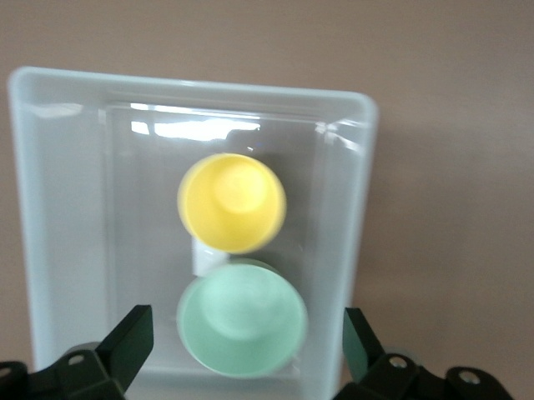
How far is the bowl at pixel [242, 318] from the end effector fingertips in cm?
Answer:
20.1
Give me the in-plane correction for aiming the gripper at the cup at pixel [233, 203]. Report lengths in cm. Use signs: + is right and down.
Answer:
(-2.6, -4.8)
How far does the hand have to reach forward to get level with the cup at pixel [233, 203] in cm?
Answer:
15.9
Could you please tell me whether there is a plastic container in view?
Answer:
Yes, there is.
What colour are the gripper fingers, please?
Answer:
They are black.
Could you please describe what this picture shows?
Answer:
A yellow cup and a pale green cup sit inside a translucent plastic bin on a brown surface, with two black gripper fingers at the bottom edge.
